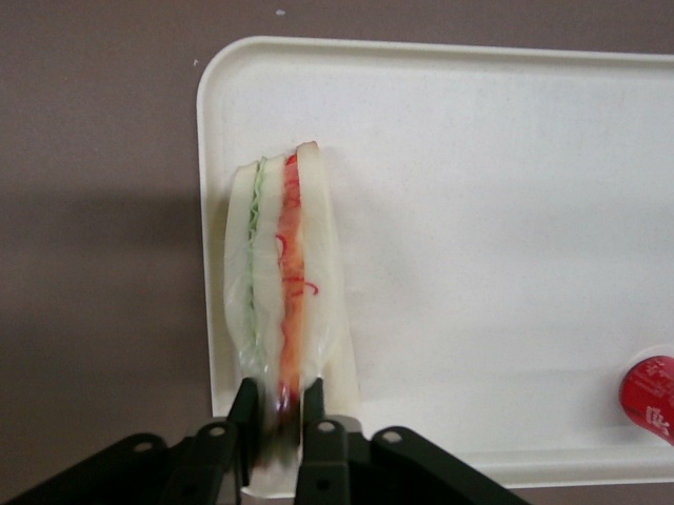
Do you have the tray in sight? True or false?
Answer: True.
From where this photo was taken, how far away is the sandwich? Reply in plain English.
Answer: The distance between the camera and the sandwich comes out to 6.3 in.
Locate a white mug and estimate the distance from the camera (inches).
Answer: I don't see a white mug.
